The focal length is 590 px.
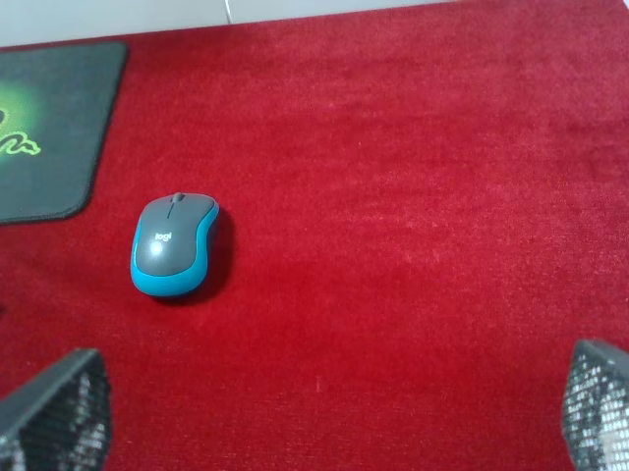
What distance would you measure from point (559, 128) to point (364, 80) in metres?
0.179

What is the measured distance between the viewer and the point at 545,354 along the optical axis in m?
0.375

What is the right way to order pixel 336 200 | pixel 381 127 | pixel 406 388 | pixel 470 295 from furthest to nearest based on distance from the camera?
pixel 381 127
pixel 336 200
pixel 470 295
pixel 406 388

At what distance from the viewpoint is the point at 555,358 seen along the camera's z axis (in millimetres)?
372

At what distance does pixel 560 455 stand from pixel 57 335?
13.18 inches

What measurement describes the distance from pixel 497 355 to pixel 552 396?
0.128ft

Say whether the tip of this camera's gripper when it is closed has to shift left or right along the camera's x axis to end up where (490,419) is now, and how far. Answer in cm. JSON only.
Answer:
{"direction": "right", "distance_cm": 10.1}

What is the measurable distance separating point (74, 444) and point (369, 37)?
56.1 centimetres

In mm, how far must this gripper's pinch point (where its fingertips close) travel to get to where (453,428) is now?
259

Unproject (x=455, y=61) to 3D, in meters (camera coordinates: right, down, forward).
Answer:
(0.135, -0.168, 0.562)

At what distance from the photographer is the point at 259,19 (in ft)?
2.108

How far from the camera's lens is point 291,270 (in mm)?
435

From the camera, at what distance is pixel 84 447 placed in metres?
0.106

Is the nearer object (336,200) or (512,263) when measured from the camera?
(512,263)

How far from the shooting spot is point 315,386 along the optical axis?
0.377 m

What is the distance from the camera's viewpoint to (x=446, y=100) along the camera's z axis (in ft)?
1.740

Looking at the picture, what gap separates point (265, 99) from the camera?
0.560 m

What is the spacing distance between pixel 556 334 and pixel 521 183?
0.132 m

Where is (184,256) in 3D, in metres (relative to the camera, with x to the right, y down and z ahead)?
(-0.089, 0.012, 0.413)

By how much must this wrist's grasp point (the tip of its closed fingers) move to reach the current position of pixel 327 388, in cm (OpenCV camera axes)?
(0.5, 6.4, 25.6)

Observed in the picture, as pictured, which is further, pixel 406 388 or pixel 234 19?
pixel 234 19

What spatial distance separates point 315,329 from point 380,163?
163mm

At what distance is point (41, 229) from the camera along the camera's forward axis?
1.592 ft

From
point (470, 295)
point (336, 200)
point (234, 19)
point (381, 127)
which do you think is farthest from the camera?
point (234, 19)

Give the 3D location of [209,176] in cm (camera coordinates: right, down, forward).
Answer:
(-8.7, -5.4, 50.5)

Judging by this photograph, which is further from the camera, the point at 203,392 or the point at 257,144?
the point at 257,144

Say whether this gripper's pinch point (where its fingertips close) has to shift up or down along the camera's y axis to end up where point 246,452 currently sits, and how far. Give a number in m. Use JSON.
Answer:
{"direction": "down", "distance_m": 0.097}
